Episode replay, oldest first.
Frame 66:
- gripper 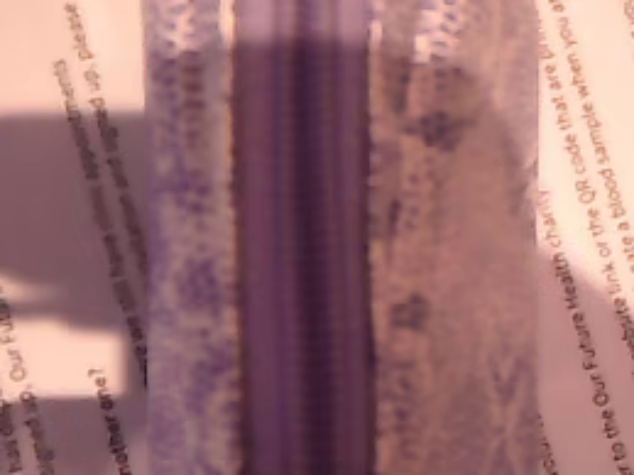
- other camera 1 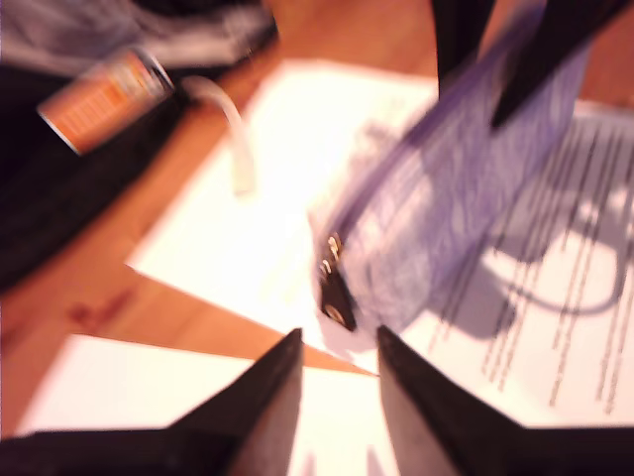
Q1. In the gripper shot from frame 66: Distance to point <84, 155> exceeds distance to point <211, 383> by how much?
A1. 4 inches

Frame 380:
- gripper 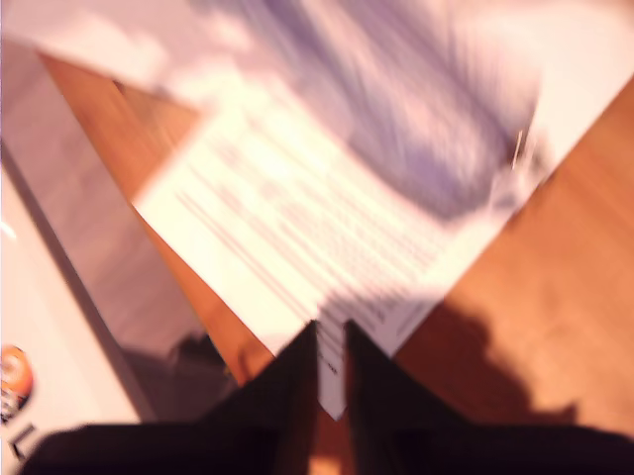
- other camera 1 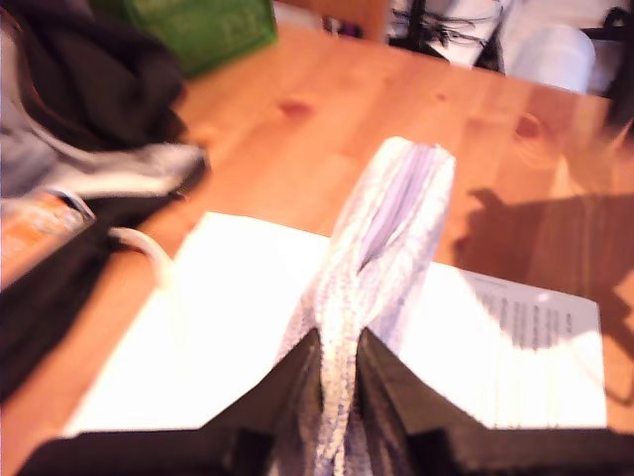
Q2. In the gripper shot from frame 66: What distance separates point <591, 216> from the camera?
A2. 8 inches

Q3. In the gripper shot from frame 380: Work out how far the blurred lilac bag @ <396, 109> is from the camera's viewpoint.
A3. 12 inches

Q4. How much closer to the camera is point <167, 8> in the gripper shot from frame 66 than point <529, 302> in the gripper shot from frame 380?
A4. 5 inches

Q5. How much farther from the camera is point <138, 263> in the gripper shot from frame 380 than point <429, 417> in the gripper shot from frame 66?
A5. 8 inches

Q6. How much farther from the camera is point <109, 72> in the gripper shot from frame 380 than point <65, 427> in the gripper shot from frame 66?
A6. 7 inches

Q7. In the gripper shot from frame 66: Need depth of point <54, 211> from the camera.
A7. 8 inches

